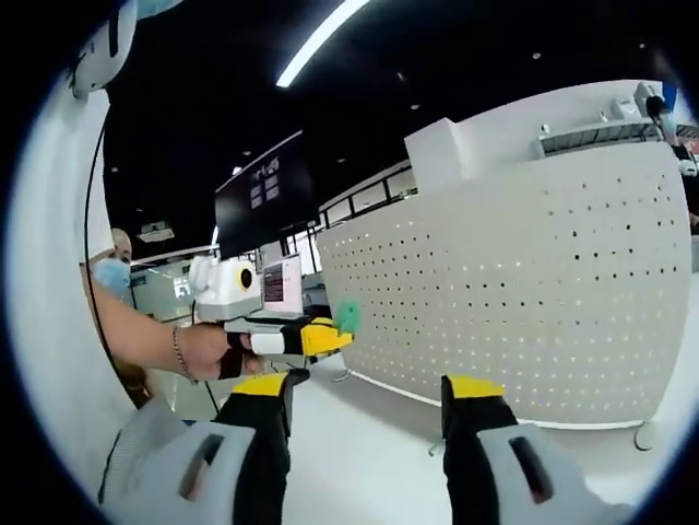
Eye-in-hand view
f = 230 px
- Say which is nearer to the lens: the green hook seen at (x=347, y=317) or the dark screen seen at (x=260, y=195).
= green hook
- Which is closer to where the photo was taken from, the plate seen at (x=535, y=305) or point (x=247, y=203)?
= plate seen at (x=535, y=305)
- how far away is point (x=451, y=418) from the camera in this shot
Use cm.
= 7.2
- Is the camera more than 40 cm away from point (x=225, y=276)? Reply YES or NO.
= NO
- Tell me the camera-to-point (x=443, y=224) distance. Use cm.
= 30.6
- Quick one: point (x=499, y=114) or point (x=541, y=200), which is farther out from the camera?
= point (x=499, y=114)
